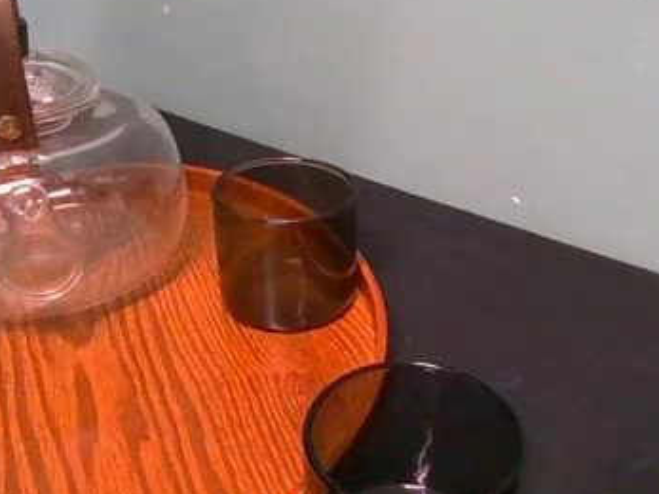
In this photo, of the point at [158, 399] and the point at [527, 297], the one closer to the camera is the point at [158, 399].
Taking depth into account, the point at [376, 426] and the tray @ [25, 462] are 130 mm apart.
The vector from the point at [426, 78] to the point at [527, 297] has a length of 156 mm.
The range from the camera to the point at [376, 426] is 250 mm.
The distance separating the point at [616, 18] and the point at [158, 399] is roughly 287 mm.
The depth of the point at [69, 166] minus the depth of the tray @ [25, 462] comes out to 56 mm.
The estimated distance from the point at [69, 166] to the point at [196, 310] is 84 mm.
